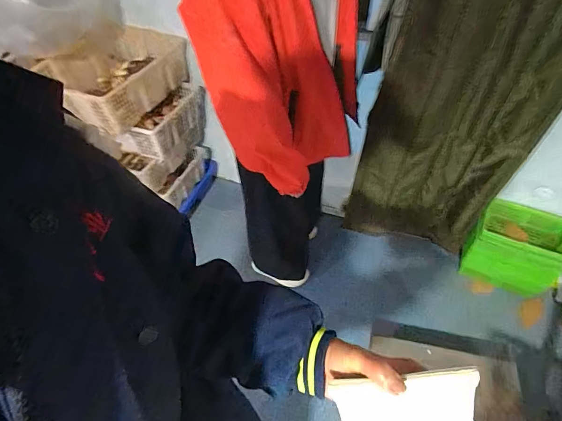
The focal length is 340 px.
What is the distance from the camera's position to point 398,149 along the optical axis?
1343mm

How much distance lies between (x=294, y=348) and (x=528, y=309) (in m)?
1.451

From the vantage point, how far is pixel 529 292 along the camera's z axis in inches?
53.45

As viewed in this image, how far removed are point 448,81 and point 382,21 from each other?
1.107 ft

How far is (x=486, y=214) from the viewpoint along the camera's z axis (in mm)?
1364

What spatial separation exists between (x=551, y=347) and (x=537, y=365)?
8.9 cm

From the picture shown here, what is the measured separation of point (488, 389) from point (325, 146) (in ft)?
3.137

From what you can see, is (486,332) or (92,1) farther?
(486,332)

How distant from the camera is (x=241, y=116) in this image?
79.6 cm

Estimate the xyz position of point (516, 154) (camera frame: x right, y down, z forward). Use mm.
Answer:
(828, -198, 1129)

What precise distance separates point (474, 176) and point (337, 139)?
643 millimetres

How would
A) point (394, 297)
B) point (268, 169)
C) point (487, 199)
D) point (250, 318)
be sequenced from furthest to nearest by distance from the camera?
1. point (394, 297)
2. point (487, 199)
3. point (268, 169)
4. point (250, 318)

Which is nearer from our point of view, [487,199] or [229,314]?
[229,314]

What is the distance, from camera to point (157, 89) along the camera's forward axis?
57.54 inches

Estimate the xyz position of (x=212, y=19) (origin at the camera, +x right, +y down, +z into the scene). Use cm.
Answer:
(-12.6, -35.8, 65.5)

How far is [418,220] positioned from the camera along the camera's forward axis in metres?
1.545

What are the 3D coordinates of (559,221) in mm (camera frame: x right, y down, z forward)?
(1094, 43, 1244)

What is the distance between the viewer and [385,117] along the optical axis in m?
1.304

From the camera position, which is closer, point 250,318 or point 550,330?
point 250,318

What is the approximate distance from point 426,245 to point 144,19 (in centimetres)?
158.6

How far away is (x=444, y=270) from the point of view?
155.0 cm

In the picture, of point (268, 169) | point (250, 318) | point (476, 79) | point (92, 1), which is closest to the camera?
point (250, 318)

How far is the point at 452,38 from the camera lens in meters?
0.912
